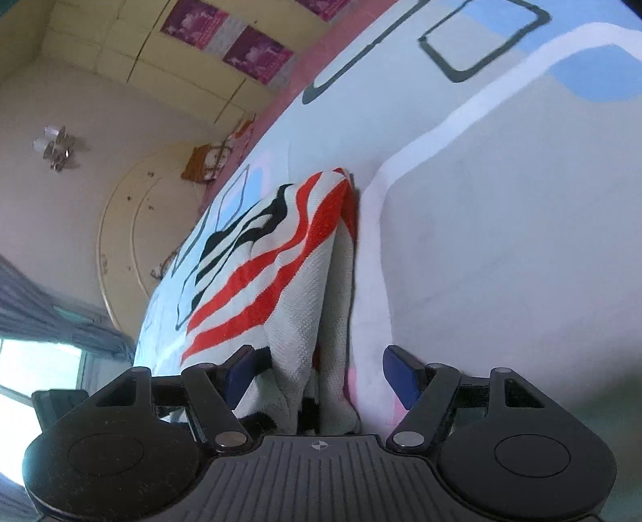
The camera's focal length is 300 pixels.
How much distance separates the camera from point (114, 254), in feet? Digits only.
4
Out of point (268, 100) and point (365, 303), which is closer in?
point (365, 303)
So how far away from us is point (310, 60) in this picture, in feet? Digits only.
5
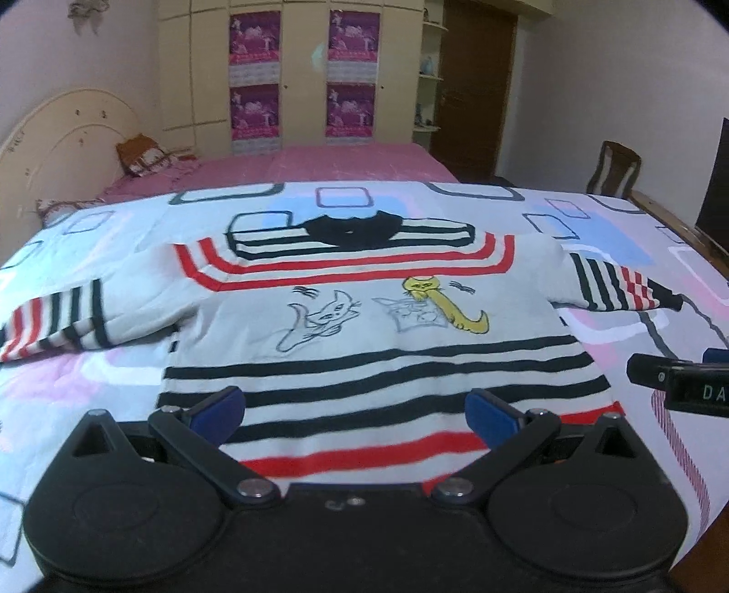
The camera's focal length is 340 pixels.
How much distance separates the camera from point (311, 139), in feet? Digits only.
8
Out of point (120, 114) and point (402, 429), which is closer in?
point (402, 429)
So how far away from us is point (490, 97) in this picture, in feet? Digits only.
9
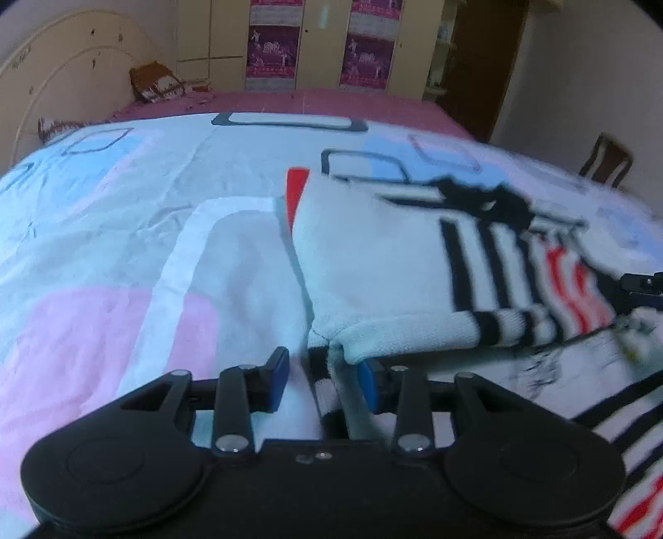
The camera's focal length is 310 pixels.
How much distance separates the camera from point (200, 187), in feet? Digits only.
1
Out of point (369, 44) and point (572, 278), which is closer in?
point (572, 278)
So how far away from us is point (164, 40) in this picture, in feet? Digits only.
5
